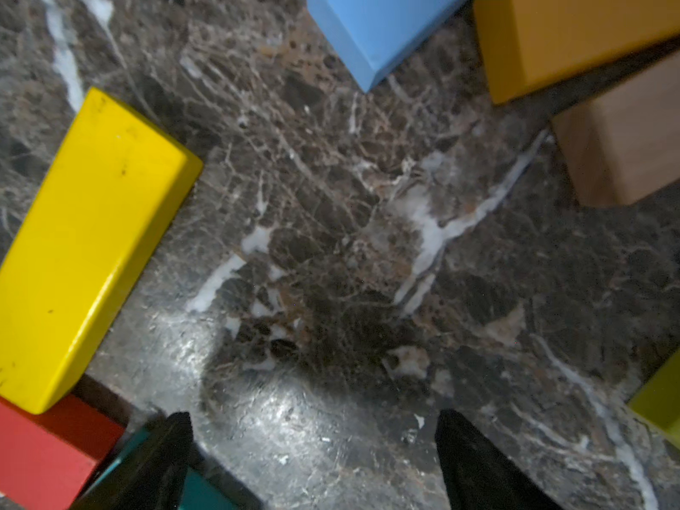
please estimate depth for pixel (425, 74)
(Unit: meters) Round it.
0.09 meters

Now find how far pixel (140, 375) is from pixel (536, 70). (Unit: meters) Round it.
0.15 meters

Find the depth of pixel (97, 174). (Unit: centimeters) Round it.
7 centimeters

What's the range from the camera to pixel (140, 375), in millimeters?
95 millimeters

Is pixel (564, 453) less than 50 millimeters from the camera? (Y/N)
N

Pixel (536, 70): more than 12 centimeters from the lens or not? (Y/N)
N

